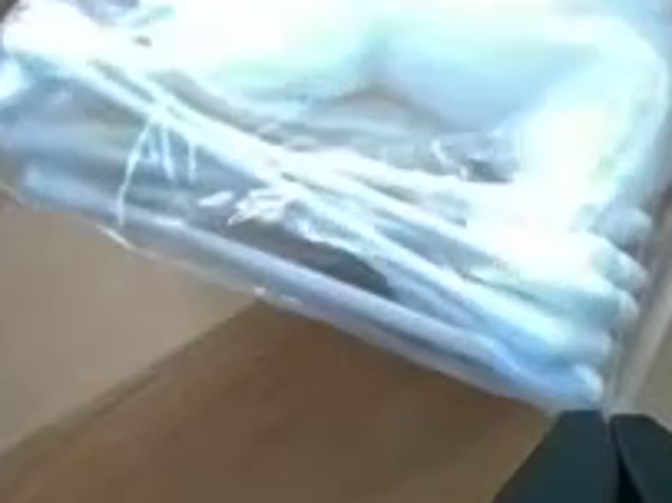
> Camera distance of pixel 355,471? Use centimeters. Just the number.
15.3
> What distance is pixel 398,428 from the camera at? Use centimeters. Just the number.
15.3
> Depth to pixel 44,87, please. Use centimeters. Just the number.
14.3
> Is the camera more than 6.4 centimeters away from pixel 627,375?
yep
